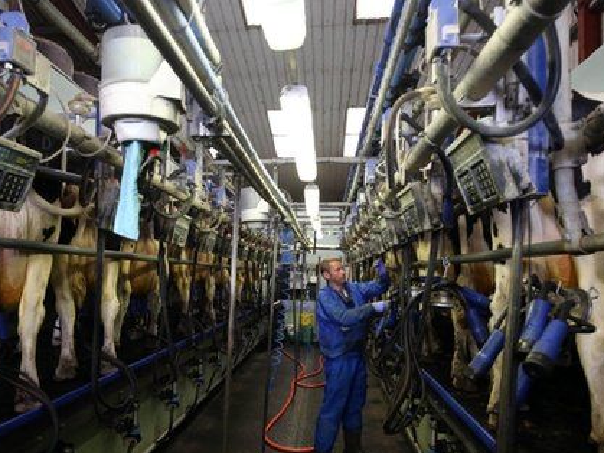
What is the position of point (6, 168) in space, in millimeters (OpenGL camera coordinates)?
(-1083, 214, -1577)

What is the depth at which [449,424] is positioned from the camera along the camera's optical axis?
225 cm

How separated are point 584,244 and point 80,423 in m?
2.28

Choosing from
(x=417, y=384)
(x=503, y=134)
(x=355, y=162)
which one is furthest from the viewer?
(x=355, y=162)

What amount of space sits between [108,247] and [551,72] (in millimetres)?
3106

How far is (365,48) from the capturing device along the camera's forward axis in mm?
4875

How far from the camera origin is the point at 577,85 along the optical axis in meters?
4.05

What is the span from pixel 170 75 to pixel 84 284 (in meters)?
1.95

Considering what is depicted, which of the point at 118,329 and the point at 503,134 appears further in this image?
the point at 118,329

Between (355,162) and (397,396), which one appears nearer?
(397,396)

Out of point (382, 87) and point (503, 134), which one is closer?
point (503, 134)

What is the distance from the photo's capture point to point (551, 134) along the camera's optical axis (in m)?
1.43

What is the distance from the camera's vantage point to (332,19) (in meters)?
4.33

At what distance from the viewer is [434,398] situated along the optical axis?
9.03 ft

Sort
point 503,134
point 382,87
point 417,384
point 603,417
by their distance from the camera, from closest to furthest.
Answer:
point 503,134, point 603,417, point 417,384, point 382,87

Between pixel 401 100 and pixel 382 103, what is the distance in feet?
6.12

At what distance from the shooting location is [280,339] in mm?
8208

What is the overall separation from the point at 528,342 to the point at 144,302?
4.43 meters

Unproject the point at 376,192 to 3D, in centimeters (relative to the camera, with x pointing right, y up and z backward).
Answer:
(69, 31, -409)

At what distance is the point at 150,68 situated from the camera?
5.83ft

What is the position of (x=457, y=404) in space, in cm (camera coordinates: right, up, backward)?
(81, -92, -229)

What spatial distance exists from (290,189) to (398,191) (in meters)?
9.53

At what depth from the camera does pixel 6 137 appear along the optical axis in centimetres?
157
